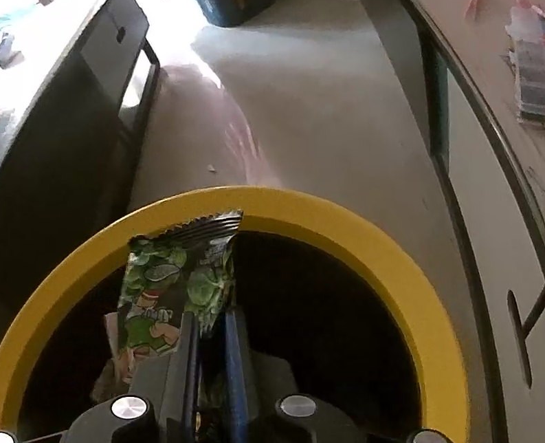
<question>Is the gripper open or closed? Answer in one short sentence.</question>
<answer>The gripper is closed or nearly closed.</answer>
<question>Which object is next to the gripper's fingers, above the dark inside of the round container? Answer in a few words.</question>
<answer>a green patterned wrapper</answer>
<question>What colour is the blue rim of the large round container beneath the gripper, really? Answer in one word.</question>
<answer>Yellow</answer>
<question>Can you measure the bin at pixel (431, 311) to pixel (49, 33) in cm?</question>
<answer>About 126.7 cm</answer>
